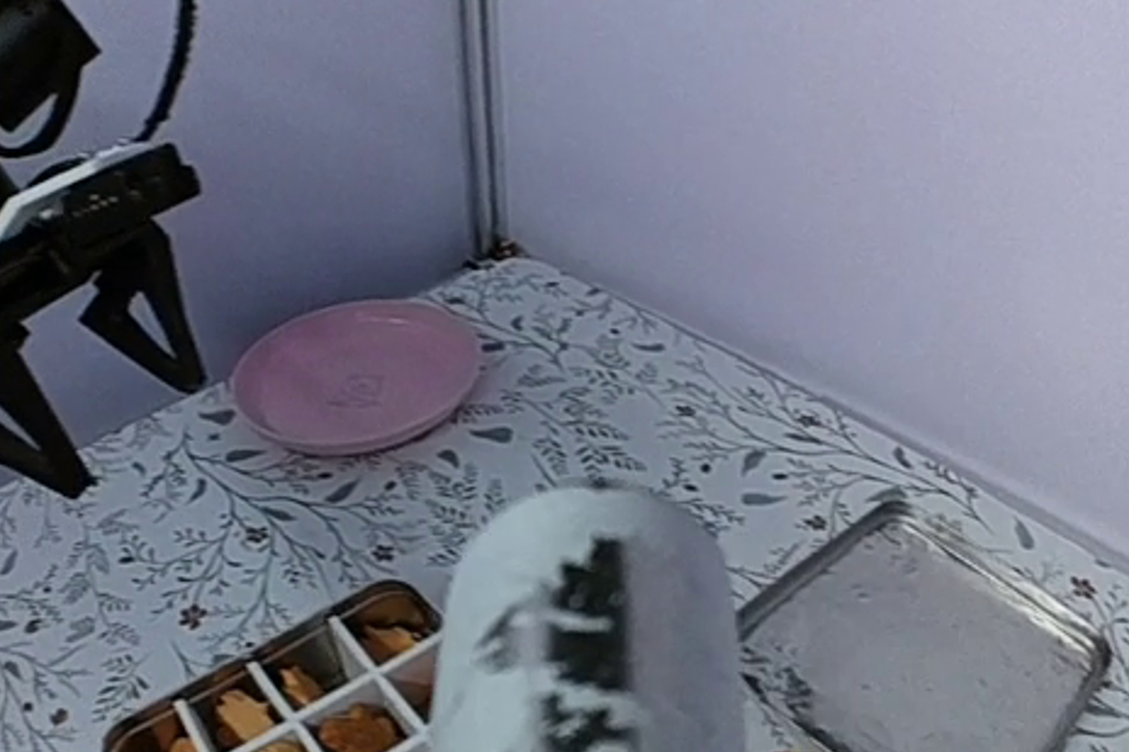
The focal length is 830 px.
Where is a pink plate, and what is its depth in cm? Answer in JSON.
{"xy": [351, 380], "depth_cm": 65.2}
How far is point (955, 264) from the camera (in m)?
0.51
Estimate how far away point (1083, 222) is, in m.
0.43
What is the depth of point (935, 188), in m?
0.50
